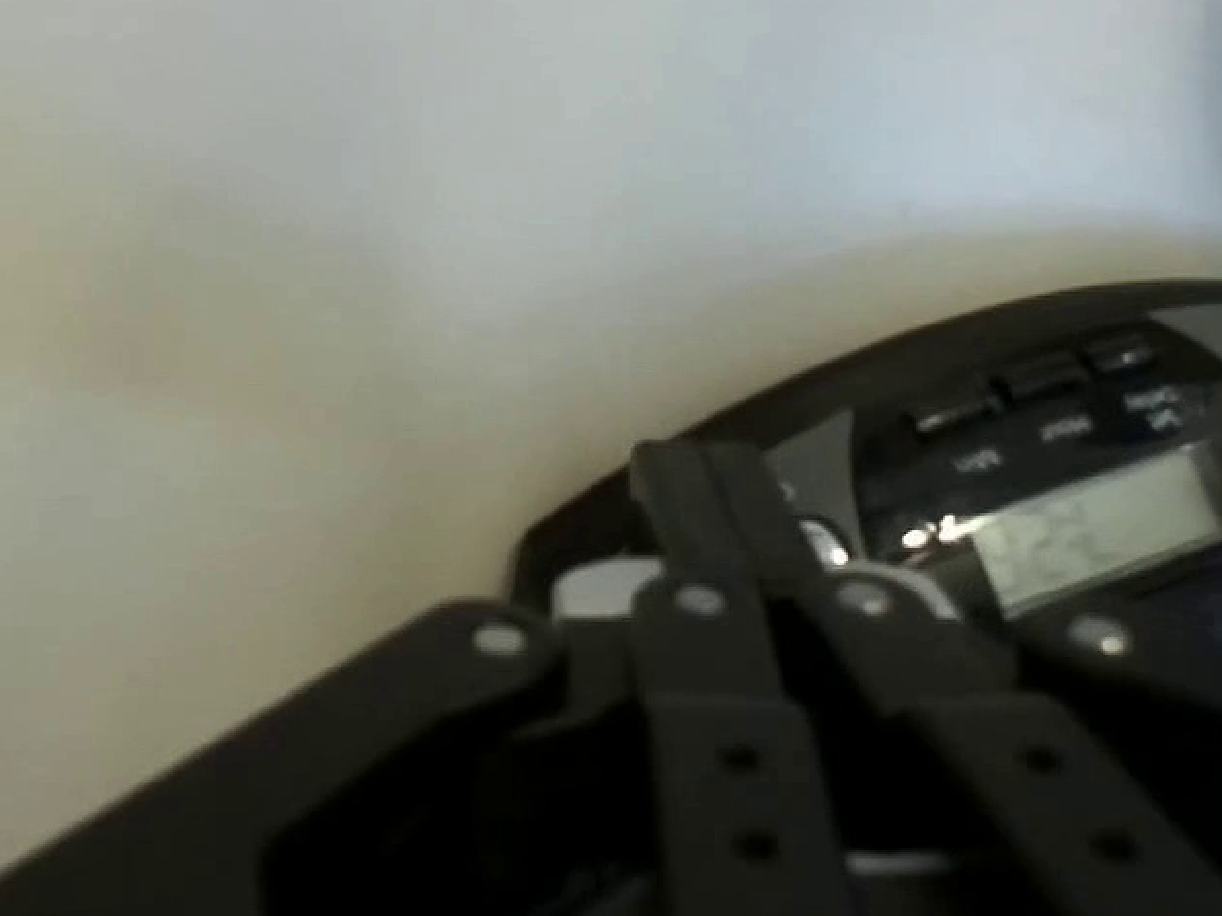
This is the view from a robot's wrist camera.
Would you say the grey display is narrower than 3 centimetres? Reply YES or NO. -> YES
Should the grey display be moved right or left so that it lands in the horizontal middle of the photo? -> left
